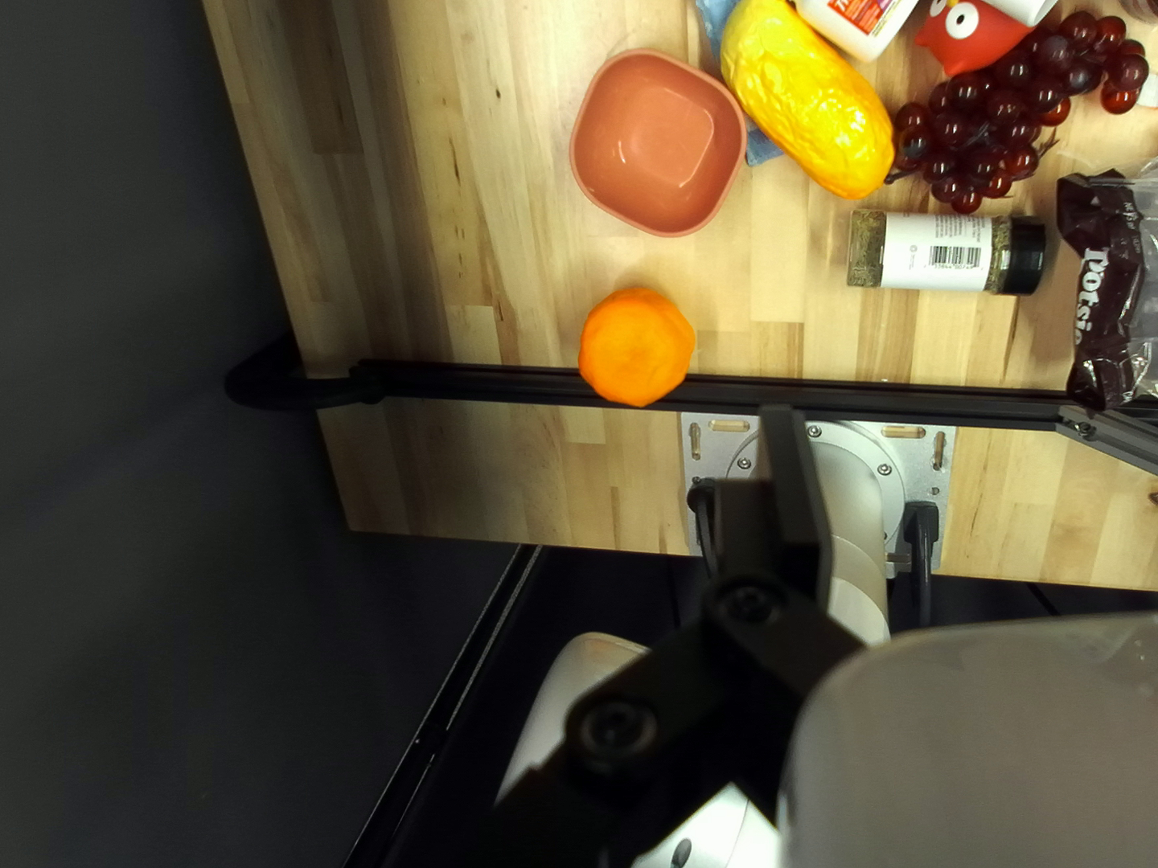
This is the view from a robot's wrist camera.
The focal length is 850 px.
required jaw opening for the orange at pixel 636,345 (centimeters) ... 7.0
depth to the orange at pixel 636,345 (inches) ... 20.4
